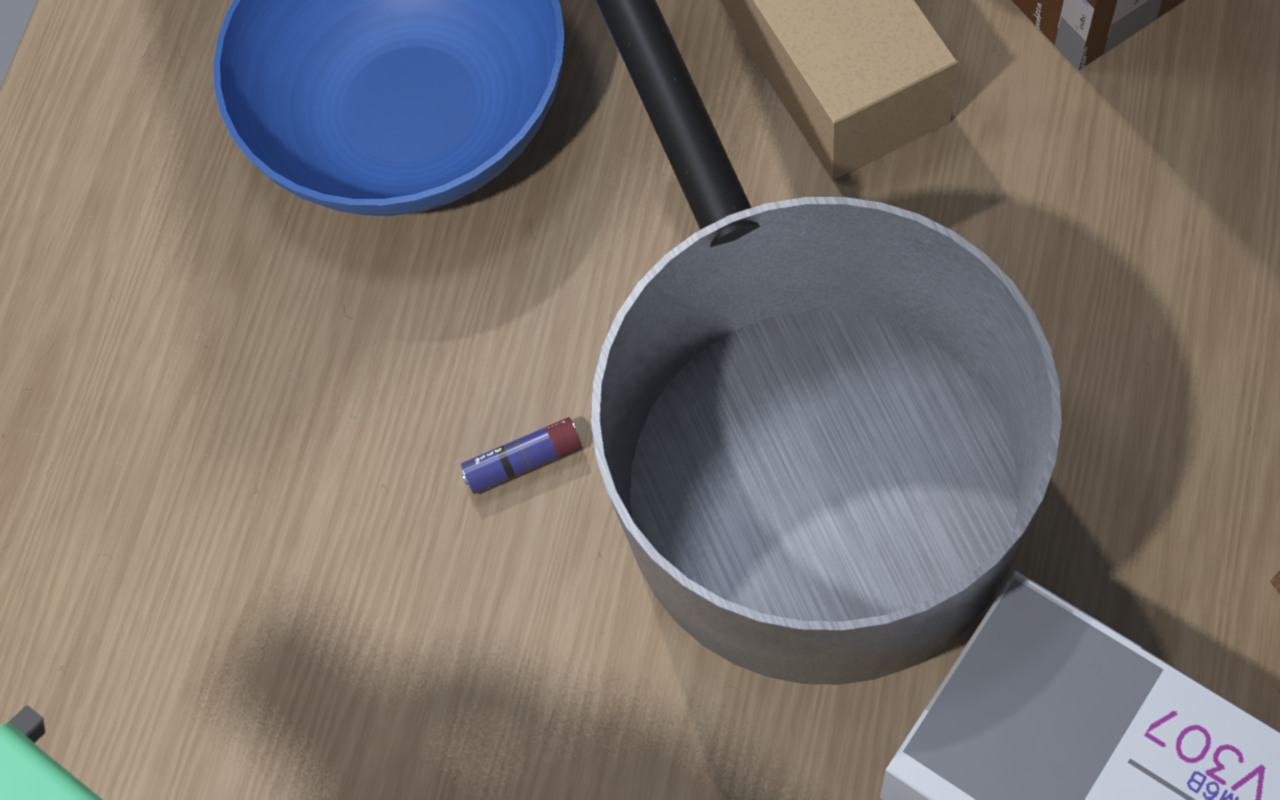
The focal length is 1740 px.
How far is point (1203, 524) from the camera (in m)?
0.699
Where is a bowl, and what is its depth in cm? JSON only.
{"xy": [386, 94], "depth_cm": 80.7}
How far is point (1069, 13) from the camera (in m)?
0.759
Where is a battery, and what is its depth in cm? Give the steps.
Location: (521, 455)
Edges: (464, 480), (576, 431)
Size in the image = √((576 - 464)² + (480 - 431)²) = 122 px
True size ≈ 5.1 cm
Depth = focal length × true size / size in the image = 1740 × 5.1 / 122 = 72.7 cm
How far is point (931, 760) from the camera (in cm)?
61.4
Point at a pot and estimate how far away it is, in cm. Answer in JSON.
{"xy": [815, 413], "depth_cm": 72.8}
